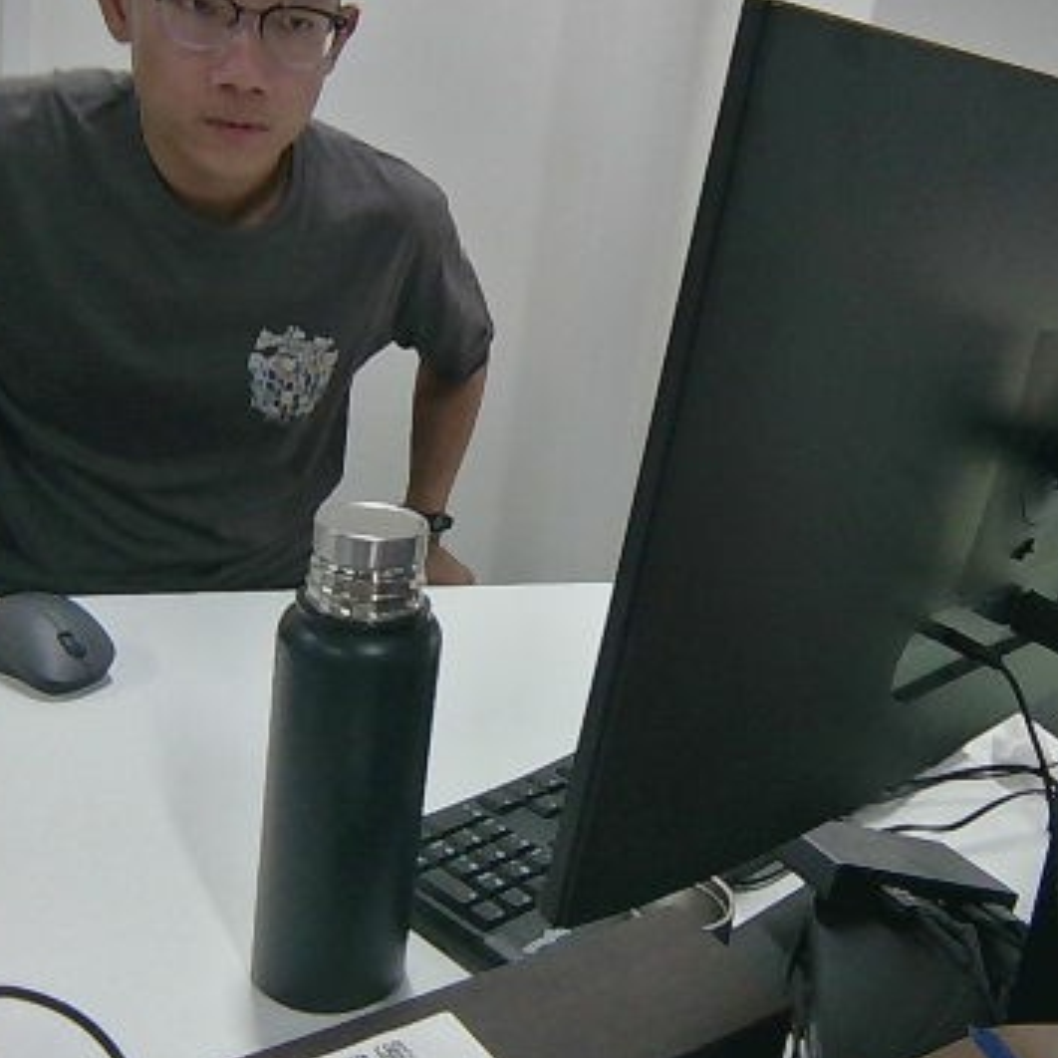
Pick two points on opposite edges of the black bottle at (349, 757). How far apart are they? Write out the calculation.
Real size ≈ 6.5 cm
Endpoints: (270, 751), (425, 763)
Size in the image = sqrt((425 - 270)^2 + (763 - 751)^2) = 155 px
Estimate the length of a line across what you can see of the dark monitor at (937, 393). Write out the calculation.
Real size ≈ 31.1 cm
Endpoints: (832, 813), (1018, 71)
Size in the image = sqrt((1018 - 832)^2 + (813 - 71)^2) = 765 px
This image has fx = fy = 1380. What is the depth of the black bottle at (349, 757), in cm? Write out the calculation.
Depth = focal length * real size / size in the image = 1380 * 6.5 / 155 = 57.9 cm
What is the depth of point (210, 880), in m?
0.702
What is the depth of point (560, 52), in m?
2.290
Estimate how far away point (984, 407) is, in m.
0.557
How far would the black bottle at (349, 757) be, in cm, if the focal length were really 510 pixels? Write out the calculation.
Depth = focal length * real size / size in the image = 510 * 6.5 / 155 = 21.4 cm
